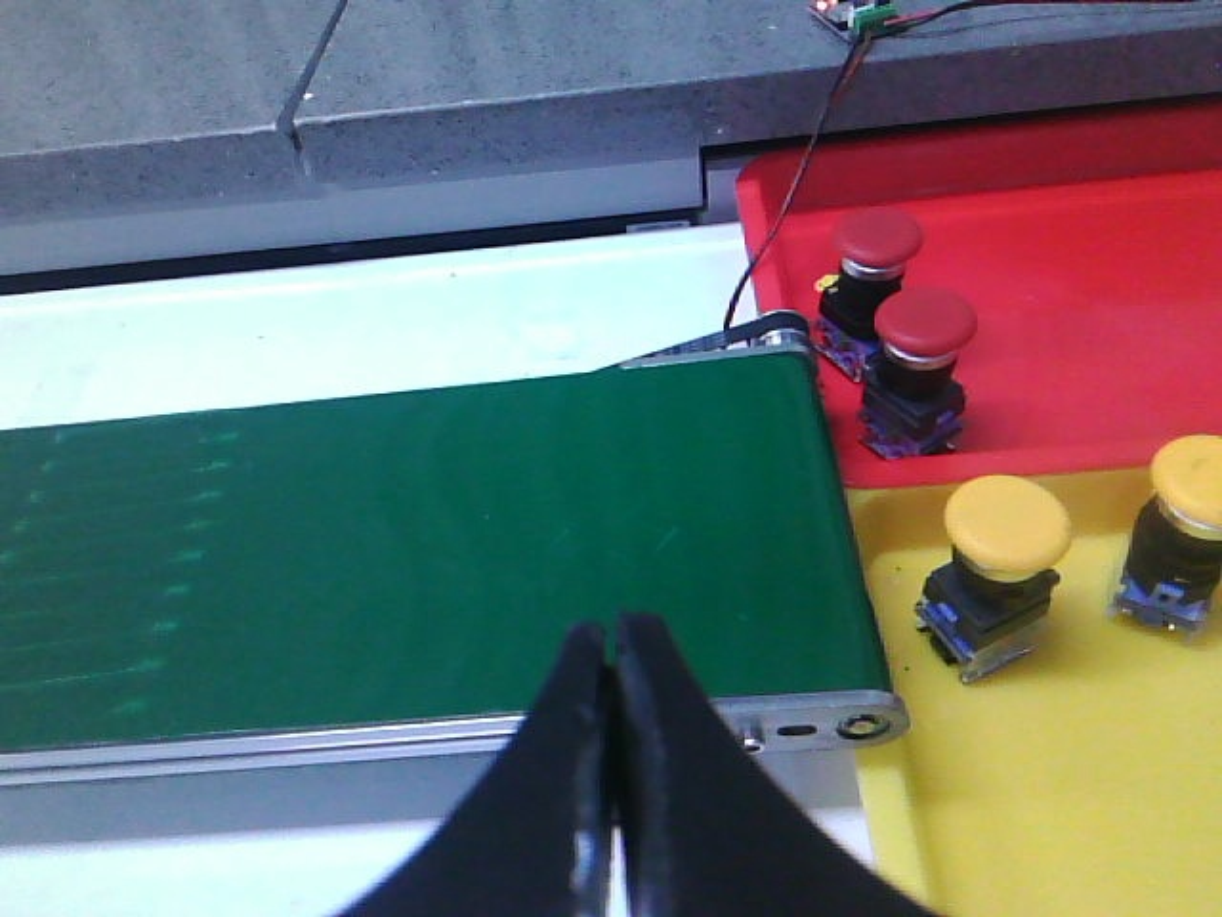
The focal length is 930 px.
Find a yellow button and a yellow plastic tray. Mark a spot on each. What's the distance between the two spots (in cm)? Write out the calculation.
Yellow button: at (1007, 524), depth ~ 29.6 cm
Yellow plastic tray: at (1054, 784), depth ~ 31.1 cm
Gap in the image plane ~ 9.0 cm
Depth gap = 31.1 - 29.6 = 1.5 cm
Total distance = sqrt(gap in the image plane**2 + depth gap**2) = sqrt(9.0**2 + 1.5**2) = 9.1 cm
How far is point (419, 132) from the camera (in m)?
0.507
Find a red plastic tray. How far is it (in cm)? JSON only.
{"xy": [1075, 228], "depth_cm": 50.8}
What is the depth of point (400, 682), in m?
0.299
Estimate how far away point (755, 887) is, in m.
0.064
